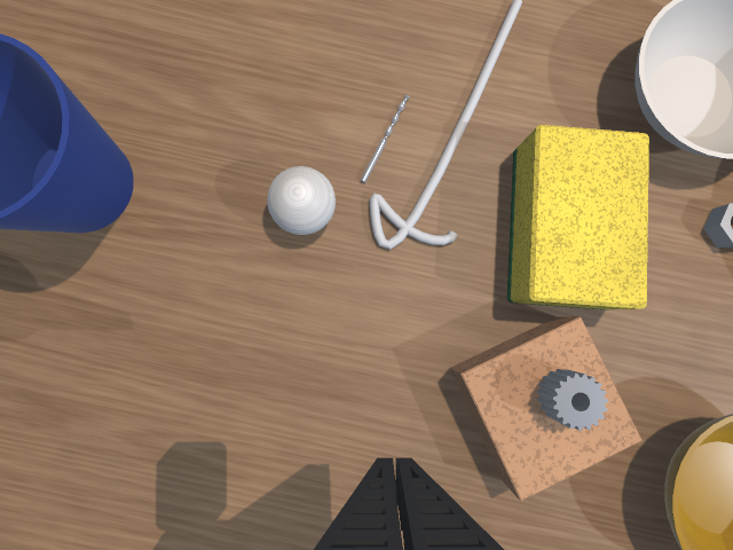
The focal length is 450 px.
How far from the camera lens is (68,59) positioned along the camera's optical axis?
0.291 meters

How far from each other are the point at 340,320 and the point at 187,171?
13.6 centimetres

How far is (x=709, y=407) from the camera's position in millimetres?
280

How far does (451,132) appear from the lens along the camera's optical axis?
292mm

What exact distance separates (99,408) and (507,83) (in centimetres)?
32.9

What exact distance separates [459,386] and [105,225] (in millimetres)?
239

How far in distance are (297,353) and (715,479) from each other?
264 millimetres

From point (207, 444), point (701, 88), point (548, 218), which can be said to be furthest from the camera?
point (701, 88)

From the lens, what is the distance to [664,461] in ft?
0.905

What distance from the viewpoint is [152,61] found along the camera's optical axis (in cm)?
29.2

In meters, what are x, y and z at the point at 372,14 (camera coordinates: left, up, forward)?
(-0.004, 0.173, 0.299)

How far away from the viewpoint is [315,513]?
0.880ft

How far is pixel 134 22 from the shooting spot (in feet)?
0.965

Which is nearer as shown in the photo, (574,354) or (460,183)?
(574,354)

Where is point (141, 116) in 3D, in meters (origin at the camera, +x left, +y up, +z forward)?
(0.144, 0.102, 0.288)

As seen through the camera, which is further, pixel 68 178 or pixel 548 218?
pixel 548 218

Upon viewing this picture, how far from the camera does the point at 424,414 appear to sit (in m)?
0.275
